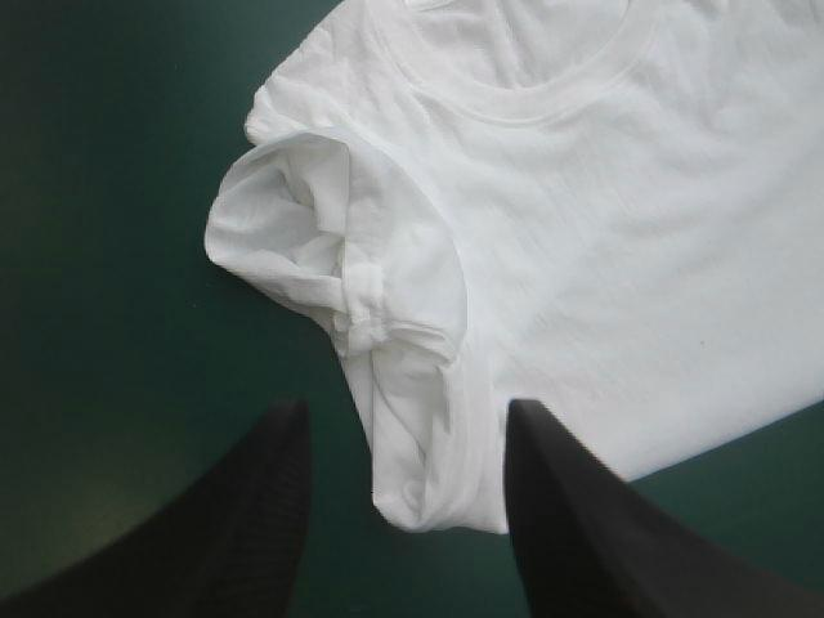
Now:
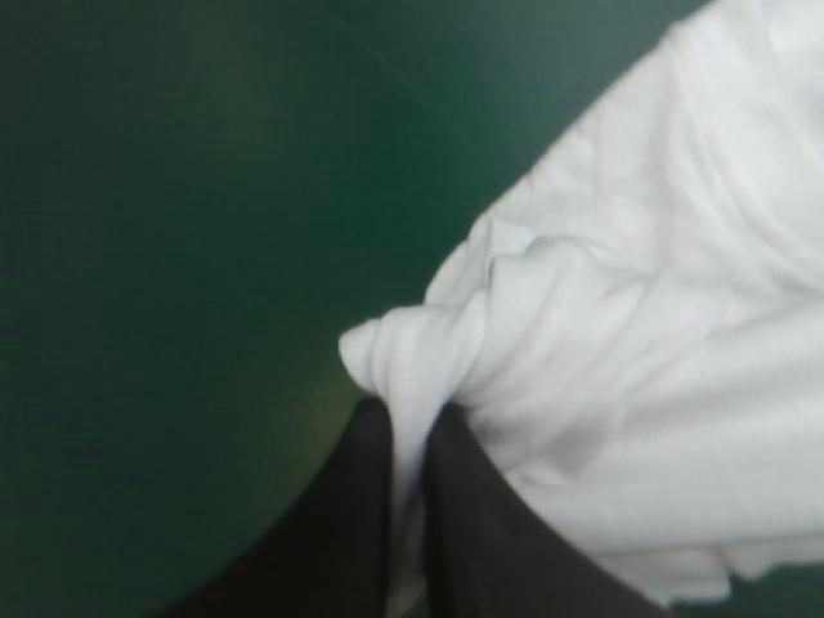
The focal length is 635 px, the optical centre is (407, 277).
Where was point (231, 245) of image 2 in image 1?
[94, 111]
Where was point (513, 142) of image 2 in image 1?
[271, 56]
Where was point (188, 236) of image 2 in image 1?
[63, 107]
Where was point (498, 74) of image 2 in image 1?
[262, 23]
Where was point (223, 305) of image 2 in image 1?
[87, 148]
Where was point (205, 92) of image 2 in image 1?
[80, 25]
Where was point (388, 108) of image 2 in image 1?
[200, 37]
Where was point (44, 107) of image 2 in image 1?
out of view
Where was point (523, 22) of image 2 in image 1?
[274, 0]
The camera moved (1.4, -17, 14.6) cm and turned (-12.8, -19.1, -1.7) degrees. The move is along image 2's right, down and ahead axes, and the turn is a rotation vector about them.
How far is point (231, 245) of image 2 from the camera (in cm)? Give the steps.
Same point in image 1: (94, 111)
Lens distortion: small
With the camera's turn undone = (94, 111) rotated by (12.8, 19.1, 1.7) degrees = (320, -34)
Shift in y = -34 - 245 = -279 px
Pixels from centre = -34 - 277 = -311 px
Depth = (focal length · move down - pixels from centre · move ahead) / shift = (635 · (-17) - (-311) · 14.6) / (-279) = (-10795 - (-4540.6)) / (-279) = -6254.4 / (-279) = 22.4 cm
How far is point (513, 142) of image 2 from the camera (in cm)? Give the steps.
Same point in image 1: (271, 56)
Lens distortion: small
With the camera's turn undone = (271, 56) rotated by (12.8, 19.1, 1.7) degrees = (492, -117)
Shift in y = -117 - 142 = -259 px
Pixels from centre = -117 - 277 = -394 px
Depth = (focal length · move down - pixels from centre · move ahead) / shift = (635 · (-17) - (-394) · 14.6) / (-259) = (-10795 - (-5752.4)) / (-259) = -5042.6 / (-259) = 19.5 cm
